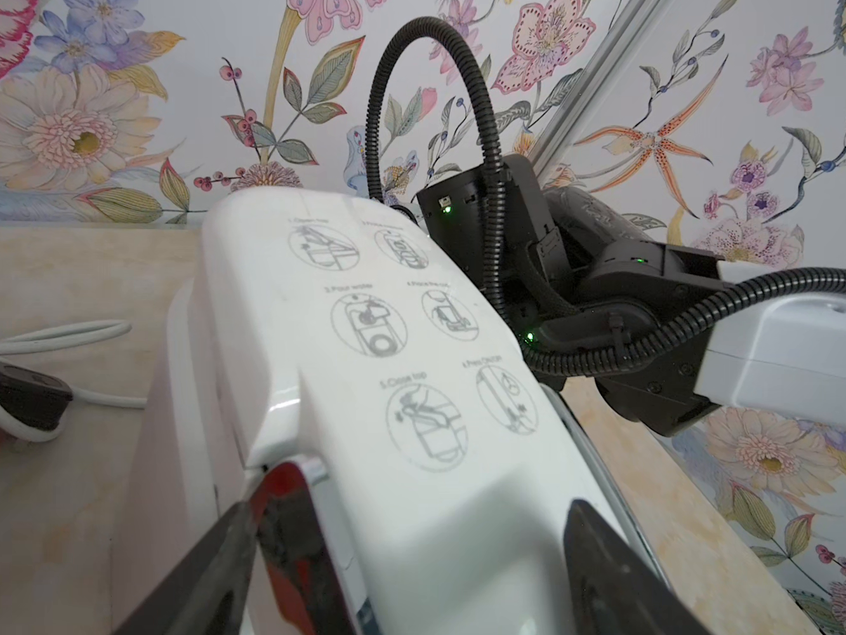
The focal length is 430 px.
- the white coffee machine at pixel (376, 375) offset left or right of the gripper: 0.9 centimeters left
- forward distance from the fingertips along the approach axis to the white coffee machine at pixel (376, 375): 2.5 centimeters
